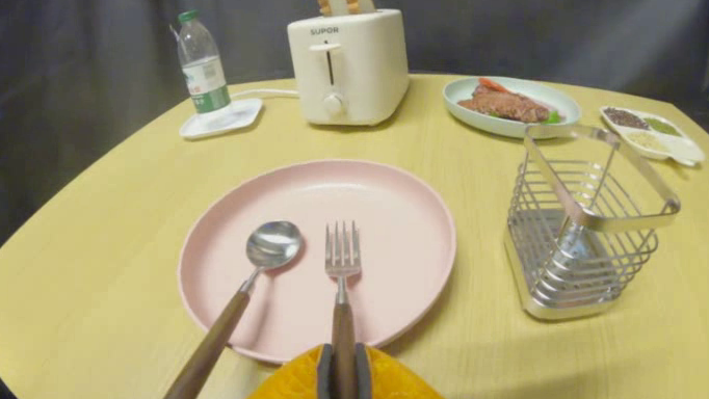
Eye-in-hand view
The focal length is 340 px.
The round pale pink plate at pixel 403,242 — depth? Use centimeters. Answer in JSON. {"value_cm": 26.7}
The matching wooden handle at pixel 232,315 vs the point at 454,174, which is nearer the lens? Answer in JSON. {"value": "matching wooden handle at pixel 232,315"}
Next, the distance between the round pale pink plate at pixel 403,242 and the matching wooden handle at pixel 232,315. Use centimeters. Answer in JSON. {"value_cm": 14.5}
The point at 200,102 or the point at 583,343: which one is farther away from the camera? Answer in JSON. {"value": "point at 200,102"}
The point at 412,43 — depth? Use centimeters. Answer in JSON. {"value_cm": 69.4}
